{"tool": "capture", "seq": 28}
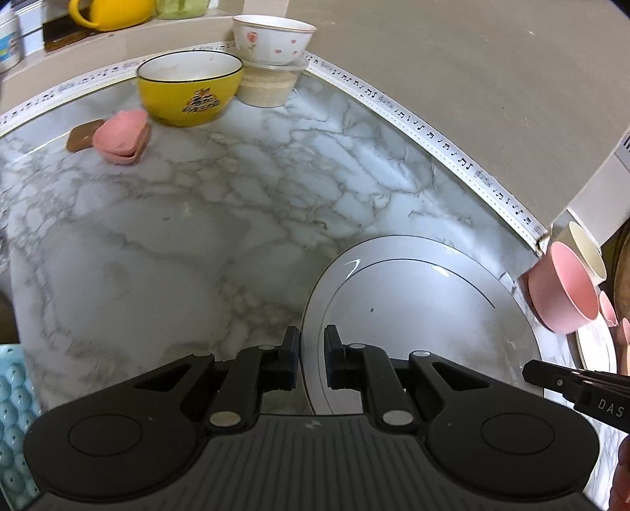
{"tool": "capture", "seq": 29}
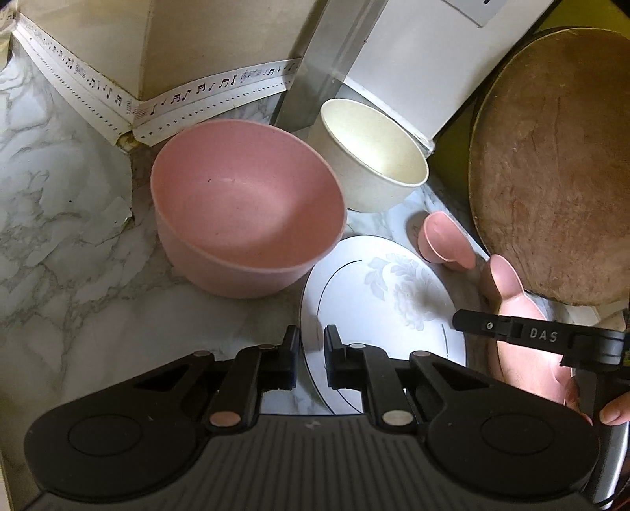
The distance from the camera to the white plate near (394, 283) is 21.9 centimeters.
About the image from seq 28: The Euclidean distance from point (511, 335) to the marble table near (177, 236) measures 28.9 centimeters.
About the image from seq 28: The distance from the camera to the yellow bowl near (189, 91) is 24.6 centimeters.
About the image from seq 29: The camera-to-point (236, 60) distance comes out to 16.6 centimeters.
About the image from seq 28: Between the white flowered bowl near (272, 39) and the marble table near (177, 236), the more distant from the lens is the white flowered bowl.
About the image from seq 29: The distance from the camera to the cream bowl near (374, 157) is 29.7 centimeters.
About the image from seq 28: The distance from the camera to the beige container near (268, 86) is 34.5 centimeters.
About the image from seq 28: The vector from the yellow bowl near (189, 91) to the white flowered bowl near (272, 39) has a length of 12.2 centimeters.
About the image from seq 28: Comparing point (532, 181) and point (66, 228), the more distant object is point (532, 181).
